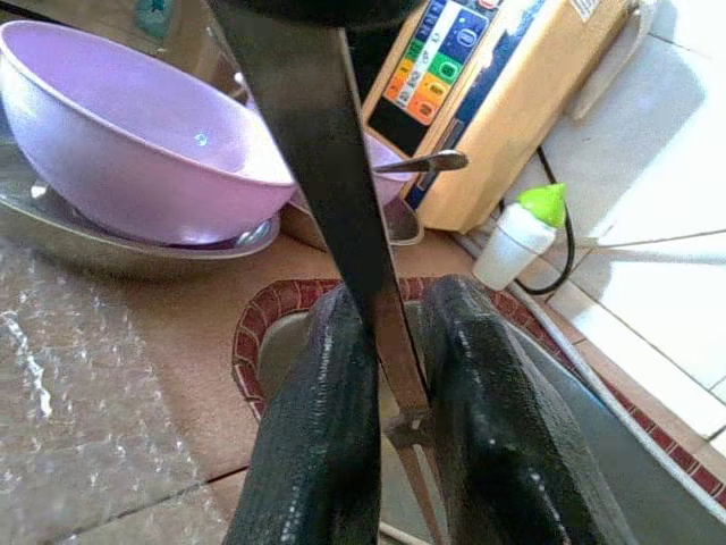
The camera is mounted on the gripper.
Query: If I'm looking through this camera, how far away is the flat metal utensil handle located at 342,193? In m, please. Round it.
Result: roughly 0.06 metres
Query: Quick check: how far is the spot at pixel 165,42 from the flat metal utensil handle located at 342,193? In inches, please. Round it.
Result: roughly 19 inches
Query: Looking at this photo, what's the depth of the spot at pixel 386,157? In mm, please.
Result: roughly 407 millimetres
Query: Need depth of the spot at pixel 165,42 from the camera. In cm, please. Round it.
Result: roughly 45 centimetres
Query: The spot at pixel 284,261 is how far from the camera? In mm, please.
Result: roughly 293 millimetres
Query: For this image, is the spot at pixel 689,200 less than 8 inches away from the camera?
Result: no
